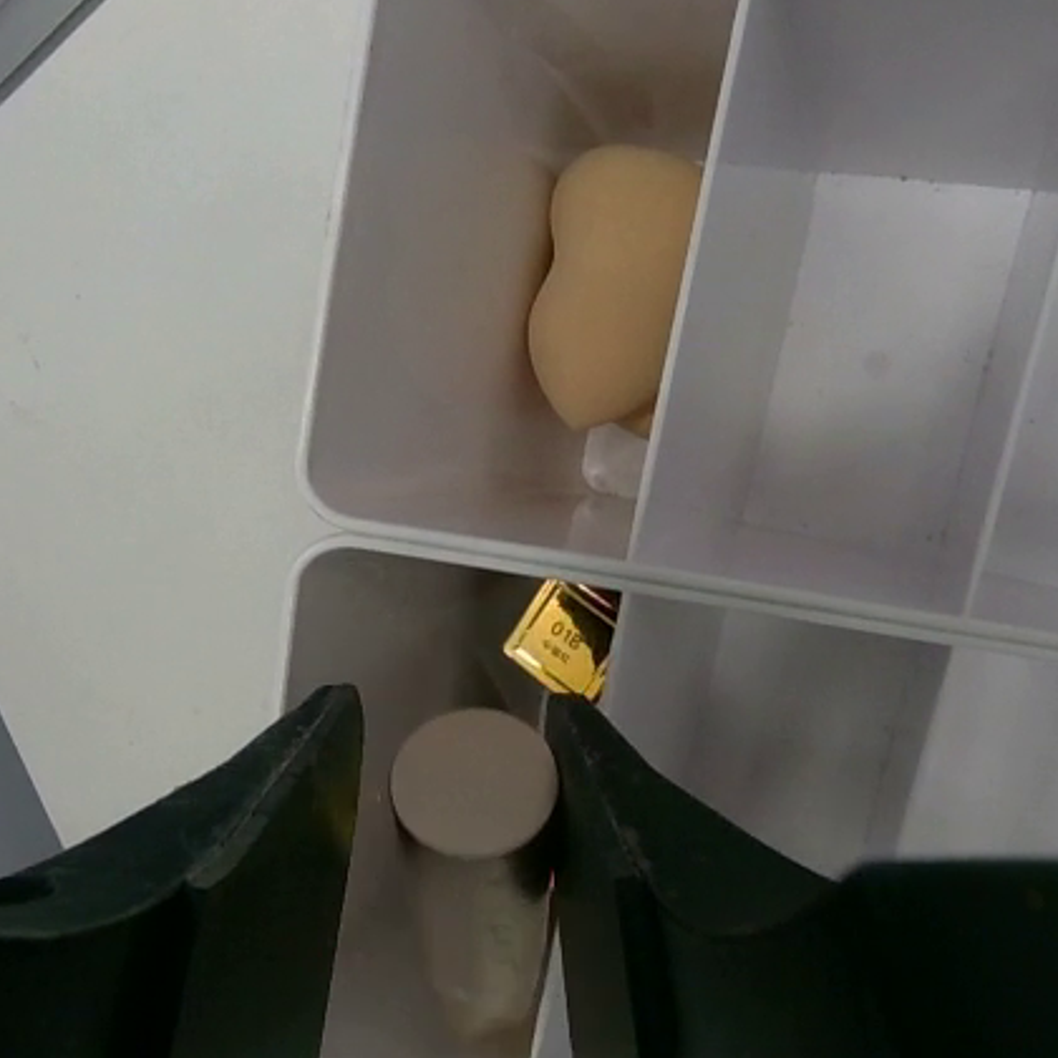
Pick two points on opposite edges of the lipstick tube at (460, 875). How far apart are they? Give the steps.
True size: about 1.8 cm
Edges: (411, 875), (550, 875)
Apparent size = 550 - 411 = 139 px
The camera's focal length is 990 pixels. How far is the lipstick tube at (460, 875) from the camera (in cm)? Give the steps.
Depth = focal length * true size / apparent size = 990 * 1.8 / 139 = 12.8 cm
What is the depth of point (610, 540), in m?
0.173
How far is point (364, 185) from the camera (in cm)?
14.5
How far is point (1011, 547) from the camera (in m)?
0.233
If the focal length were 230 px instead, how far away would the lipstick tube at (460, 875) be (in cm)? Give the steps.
Depth = focal length * true size / apparent size = 230 * 1.8 / 139 = 3.0 cm
